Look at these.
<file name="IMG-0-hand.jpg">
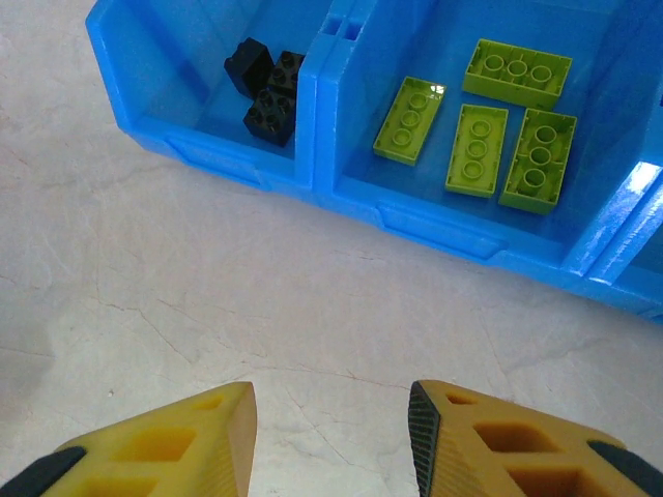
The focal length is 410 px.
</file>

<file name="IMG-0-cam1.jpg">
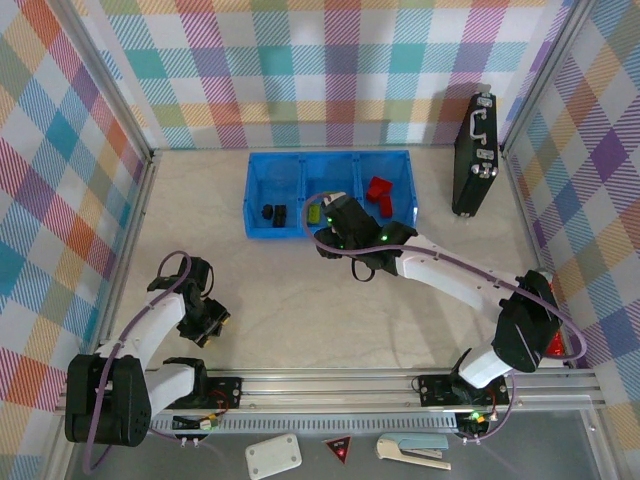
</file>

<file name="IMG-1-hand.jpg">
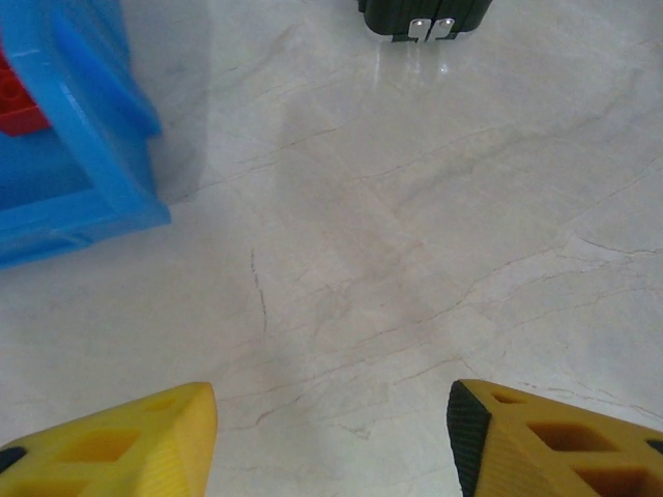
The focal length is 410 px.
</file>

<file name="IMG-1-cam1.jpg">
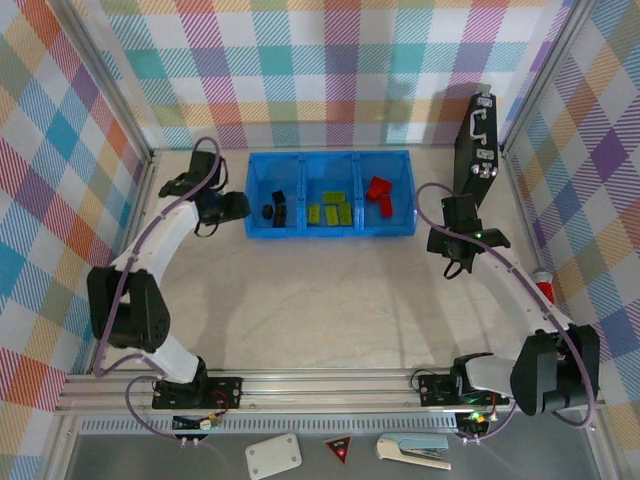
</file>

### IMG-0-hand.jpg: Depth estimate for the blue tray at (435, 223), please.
The depth of the blue tray at (435, 223) is 228 millimeters.

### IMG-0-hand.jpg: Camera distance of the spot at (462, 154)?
Seen from the camera, the spot at (462, 154) lies at a depth of 281 millimeters.

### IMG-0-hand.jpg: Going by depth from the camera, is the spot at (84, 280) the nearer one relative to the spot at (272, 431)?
No

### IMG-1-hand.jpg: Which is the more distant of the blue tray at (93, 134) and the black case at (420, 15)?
Of the two, the blue tray at (93, 134) and the black case at (420, 15), the farther is the black case.

